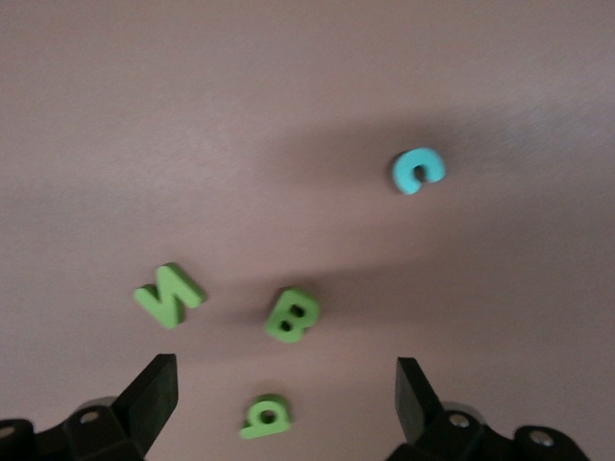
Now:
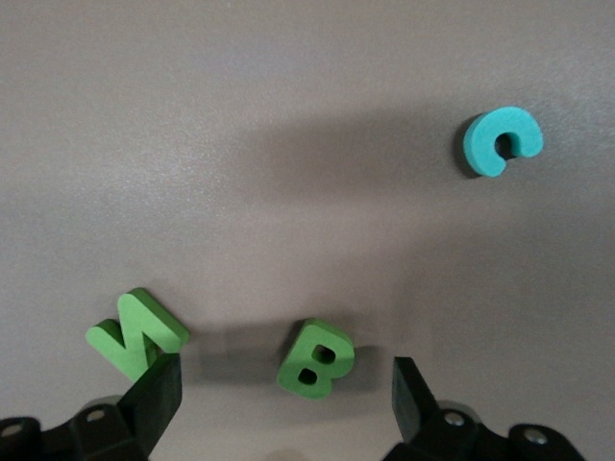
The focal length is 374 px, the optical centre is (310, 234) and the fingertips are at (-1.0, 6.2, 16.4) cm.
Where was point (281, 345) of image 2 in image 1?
[268, 303]
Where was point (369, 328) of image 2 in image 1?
[329, 294]
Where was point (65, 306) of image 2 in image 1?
[117, 275]
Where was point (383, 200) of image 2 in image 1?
[340, 206]
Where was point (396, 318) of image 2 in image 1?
[347, 287]
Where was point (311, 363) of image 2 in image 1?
[289, 317]
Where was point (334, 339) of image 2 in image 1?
[306, 300]
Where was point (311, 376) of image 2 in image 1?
[288, 326]
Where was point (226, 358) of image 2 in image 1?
[231, 312]
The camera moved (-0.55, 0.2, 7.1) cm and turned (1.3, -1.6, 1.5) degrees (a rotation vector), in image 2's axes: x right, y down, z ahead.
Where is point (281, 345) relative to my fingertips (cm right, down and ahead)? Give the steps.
In image 1: (268, 303)
Lens distortion: small
Corrected for the turn = (268, 303) rotated by (-1.3, 1.6, -1.5) degrees = (280, 313)
Parallax in y = 313 − 345 = -32 px
Pixels from centre = 313 − 234 = 79 px
Depth = (focal length × move down − pixels from centre × move ahead) ÷ parallax = (374 × 0.2 − 79 × 7.1) ÷ (-32) = (74.8 − 560.9) ÷ (-32) = -486.1 ÷ (-32) = 15.2 cm
Right of the camera = (x − centre x) × depth ÷ focal length = (281 − 310) × 15.2 ÷ 374 = -1.2 cm
Down from the camera = (y − centre y) × depth ÷ focal length = (345 − 234) × 15.2 ÷ 374 = 4.5 cm
From the fingertips = (right, down, depth) − fingertips = (-1.2, 4.5, 15.2) − (-1.0, 6.2, 16.4) = (-0.2, -1.7, -1.2) cm
Would closing now pinch that exact spot? no
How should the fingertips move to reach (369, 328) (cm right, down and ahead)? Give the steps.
In image 1: (329, 294)
Lens distortion: small
Corrected for the turn = (329, 294) rotated by (-1.3, 1.6, -1.5) degrees = (341, 302)
Parallax in x = 341 − 369 = -28 px
Pixels from centre = 341 − 310 = 31 px
Depth = (focal length × move right − pixels from centre × move ahead) ÷ parallax = (374 × (-0.55) − 31 × 7.1) ÷ (-28) = (-205.7 − 220.1) ÷ (-28) = -425.8 ÷ (-28) = 15.2 cm
Right of the camera = (x − centre x) × depth ÷ focal length = (369 − 310) × 15.2 ÷ 374 = 2.4 cm
Down from the camera = (y − centre y) × depth ÷ focal length = (328 − 234) × 15.2 ÷ 374 = 3.8 cm
From the fingertips = (right, down, depth) − fingertips = (2.4, 3.8, 15.2) − (-1.0, 6.2, 16.4) = (3.4, -2.4, -1.2) cm
Would closing now pinch that exact spot? no
